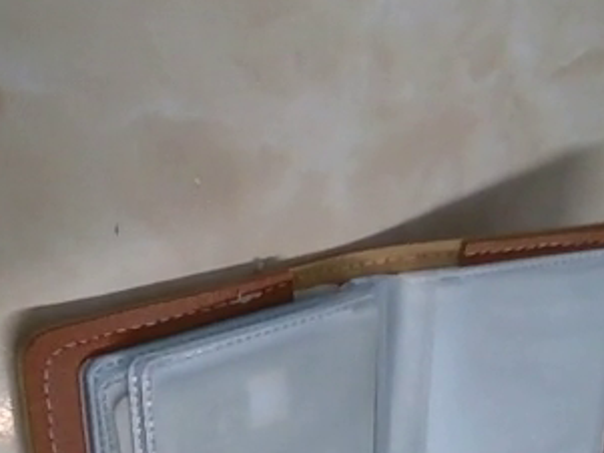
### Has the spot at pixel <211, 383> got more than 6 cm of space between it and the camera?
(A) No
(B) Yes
(B)

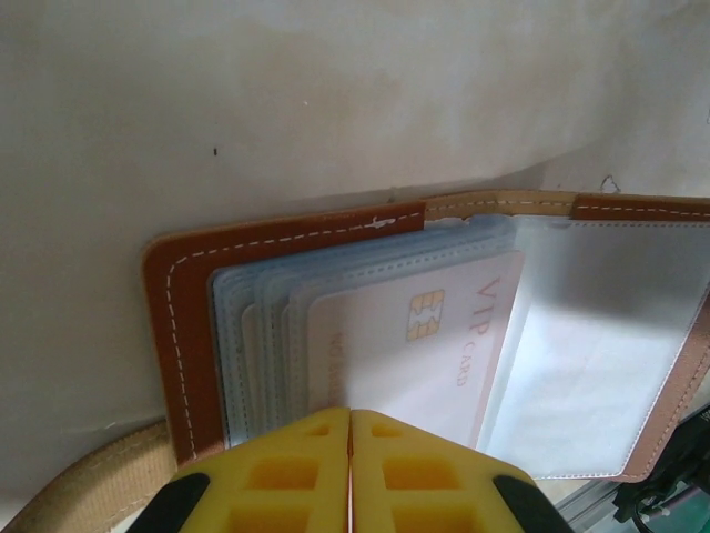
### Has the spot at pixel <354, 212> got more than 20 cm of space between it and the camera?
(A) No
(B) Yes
(A)

